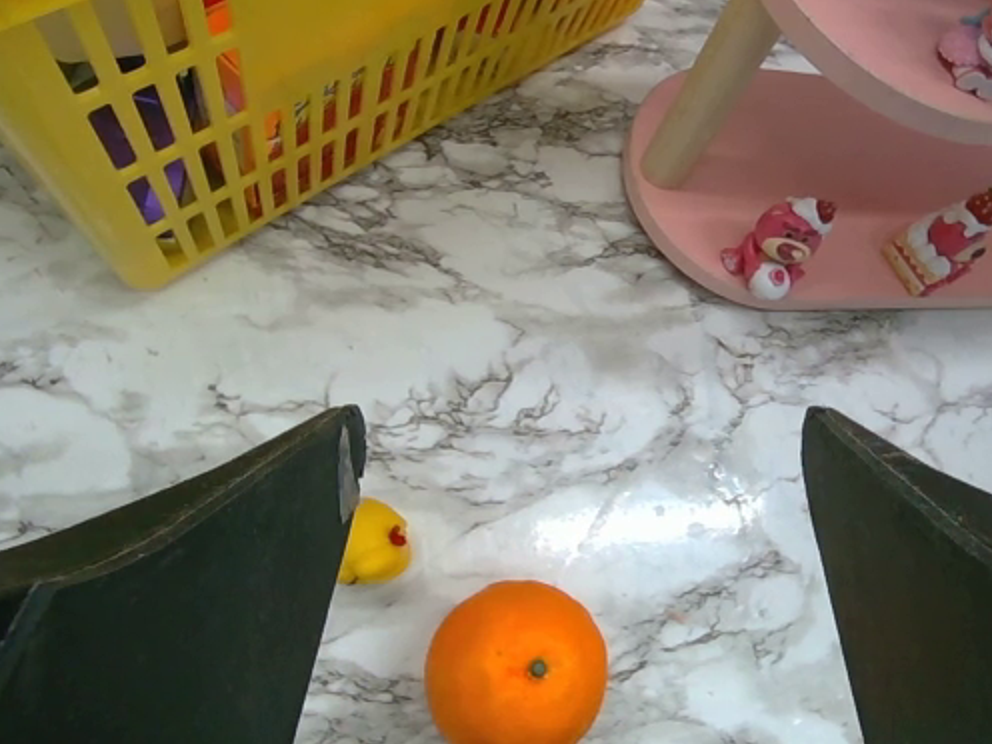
(1) From the fingertips, how far forward (along the gripper axis) is the small yellow duck toy at (379, 555)?
Solution: The small yellow duck toy at (379, 555) is 0.053 m ahead.
(2) In this image, how far are the gripper's fingertips from the red toy at (789, 235)?
Solution: 0.303 m in a straight line.
(3) hmm, the orange ball... left of my hand or right?
Solution: Going by the photo, left.
(4) Could you tell me how far to the left or right the yellow basket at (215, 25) is from the fingers?
Solution: 0.125 m to the left, approximately.
(5) Should the end effector go left or right so it's aligned with the small yellow duck toy at (379, 555)?
Solution: Left.
(6) Give the along-axis distance from the fingertip plane to the orange ball.
Solution: I'd say 0.015 m.
